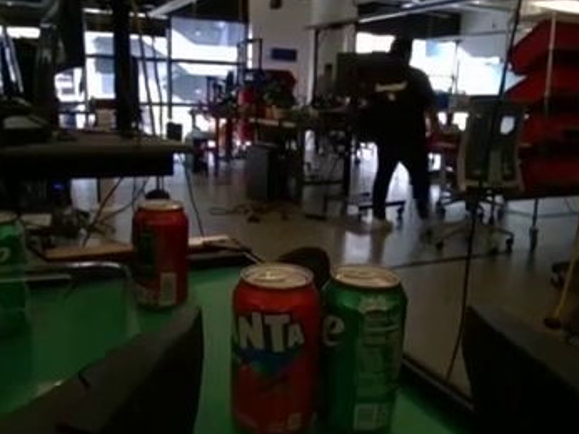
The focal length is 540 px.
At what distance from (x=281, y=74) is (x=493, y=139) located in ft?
7.98

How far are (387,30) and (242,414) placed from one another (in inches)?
222.62

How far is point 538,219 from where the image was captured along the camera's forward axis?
4718 millimetres

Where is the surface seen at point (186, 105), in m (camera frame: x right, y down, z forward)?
(-0.993, -1.060, 5.210)

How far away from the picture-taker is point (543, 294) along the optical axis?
321.1cm

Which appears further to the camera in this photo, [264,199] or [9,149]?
[264,199]

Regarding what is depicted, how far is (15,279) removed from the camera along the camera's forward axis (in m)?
0.52

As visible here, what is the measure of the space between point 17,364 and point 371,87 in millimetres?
4360

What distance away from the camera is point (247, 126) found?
527.0cm

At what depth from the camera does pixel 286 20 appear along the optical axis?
553.0 cm

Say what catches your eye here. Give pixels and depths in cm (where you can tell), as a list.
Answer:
- person (399,114)
- red can (276,349): 38.4 cm
- green can (364,349): 39.2 cm

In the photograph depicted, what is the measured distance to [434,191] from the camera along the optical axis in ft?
15.77

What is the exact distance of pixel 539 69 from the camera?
11.656ft

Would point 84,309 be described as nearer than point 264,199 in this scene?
Yes

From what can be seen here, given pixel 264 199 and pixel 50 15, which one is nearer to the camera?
pixel 50 15

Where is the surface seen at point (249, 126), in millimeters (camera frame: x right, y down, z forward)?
(-389, -873, 5263)

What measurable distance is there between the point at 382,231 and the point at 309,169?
1174mm

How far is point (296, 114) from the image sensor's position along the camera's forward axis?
4925 mm
